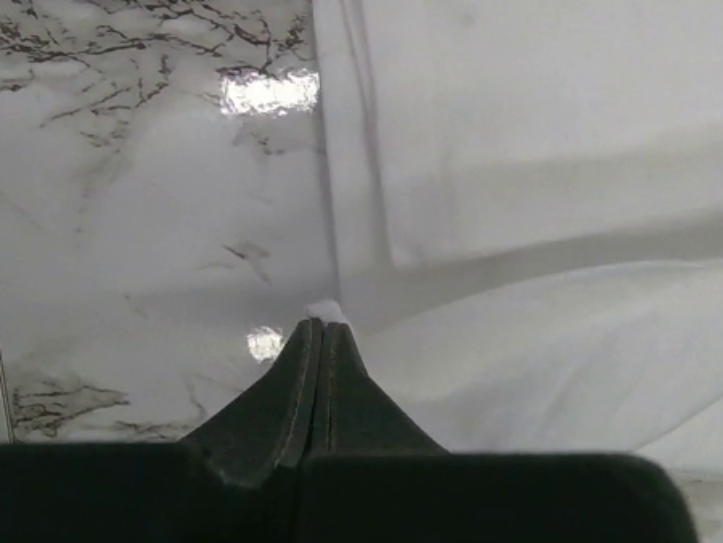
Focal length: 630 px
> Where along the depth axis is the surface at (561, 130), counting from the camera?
The depth is 20.2cm.
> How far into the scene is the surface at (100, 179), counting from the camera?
Estimated at 19.9cm.
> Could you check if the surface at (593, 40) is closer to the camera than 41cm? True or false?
True.
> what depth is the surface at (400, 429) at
8.4cm from the camera.
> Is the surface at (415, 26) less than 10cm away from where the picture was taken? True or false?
False.
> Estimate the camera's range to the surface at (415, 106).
The depth is 19.8cm.
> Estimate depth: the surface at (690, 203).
It's 20.9cm away.
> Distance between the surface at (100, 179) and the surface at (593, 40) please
About 16.2cm, straight-line.
